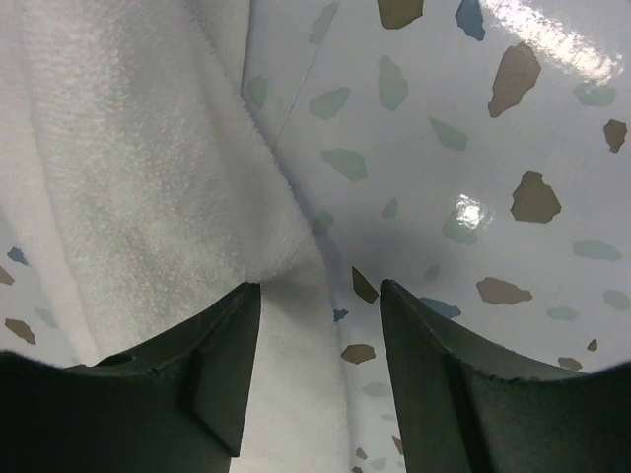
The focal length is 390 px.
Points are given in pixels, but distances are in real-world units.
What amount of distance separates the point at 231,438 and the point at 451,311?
0.320 feet

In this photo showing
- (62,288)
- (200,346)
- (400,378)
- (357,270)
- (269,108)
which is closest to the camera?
(200,346)

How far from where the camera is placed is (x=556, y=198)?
12.7 centimetres

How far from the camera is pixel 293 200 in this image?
0.463ft

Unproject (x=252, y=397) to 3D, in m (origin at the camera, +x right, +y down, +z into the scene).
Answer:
(-0.034, 0.075, 0.187)

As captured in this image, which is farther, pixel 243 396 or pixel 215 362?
pixel 243 396

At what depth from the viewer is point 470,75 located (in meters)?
0.114

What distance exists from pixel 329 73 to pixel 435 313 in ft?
0.259

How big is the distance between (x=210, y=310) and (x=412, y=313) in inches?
2.19

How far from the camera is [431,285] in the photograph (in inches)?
6.00

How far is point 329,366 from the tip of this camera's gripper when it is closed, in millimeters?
46

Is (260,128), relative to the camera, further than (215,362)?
Yes

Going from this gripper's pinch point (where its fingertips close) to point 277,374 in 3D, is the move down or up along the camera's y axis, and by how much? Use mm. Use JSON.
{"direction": "down", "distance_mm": 43}

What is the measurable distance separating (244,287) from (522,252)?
0.326 feet

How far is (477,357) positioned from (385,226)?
74 mm

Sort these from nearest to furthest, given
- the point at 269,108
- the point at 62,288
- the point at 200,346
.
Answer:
the point at 200,346, the point at 269,108, the point at 62,288

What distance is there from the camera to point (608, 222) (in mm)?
128

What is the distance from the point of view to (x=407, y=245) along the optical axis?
146 mm

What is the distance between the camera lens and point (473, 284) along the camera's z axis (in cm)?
14.9

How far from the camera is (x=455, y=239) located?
141mm

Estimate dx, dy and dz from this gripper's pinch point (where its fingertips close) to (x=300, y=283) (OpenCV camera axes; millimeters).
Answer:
(-8, -2, 2)

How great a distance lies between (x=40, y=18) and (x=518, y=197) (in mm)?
155

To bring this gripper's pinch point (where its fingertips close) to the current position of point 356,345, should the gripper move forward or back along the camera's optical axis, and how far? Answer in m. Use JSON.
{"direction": "forward", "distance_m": 0.026}

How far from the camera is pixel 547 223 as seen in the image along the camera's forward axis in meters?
0.132

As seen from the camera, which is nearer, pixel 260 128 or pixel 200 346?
pixel 200 346

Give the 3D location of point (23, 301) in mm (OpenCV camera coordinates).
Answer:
(-157, 31, 200)

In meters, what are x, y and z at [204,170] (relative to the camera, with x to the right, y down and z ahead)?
(-0.038, -0.023, 0.125)
